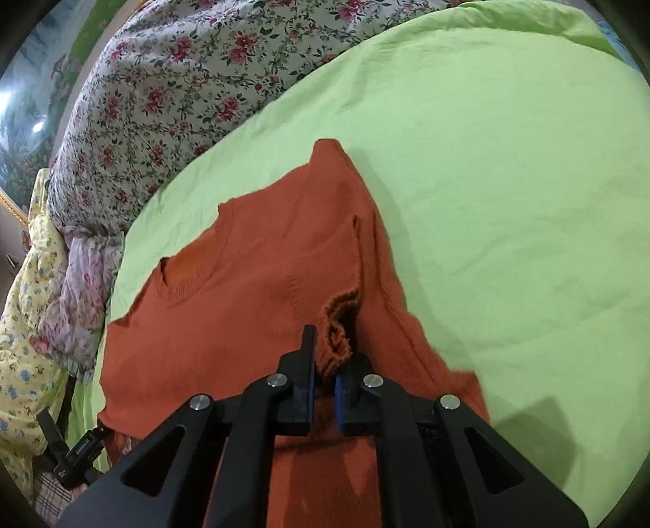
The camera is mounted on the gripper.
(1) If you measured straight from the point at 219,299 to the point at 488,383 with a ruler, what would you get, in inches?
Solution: 8.0 inches
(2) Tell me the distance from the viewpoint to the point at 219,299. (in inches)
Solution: 8.1 inches
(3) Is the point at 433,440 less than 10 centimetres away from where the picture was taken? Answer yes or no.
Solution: Yes
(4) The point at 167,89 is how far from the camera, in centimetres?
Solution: 26.5 centimetres
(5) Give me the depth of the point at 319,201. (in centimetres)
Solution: 18.3 centimetres
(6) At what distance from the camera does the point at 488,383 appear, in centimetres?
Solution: 7.8 centimetres
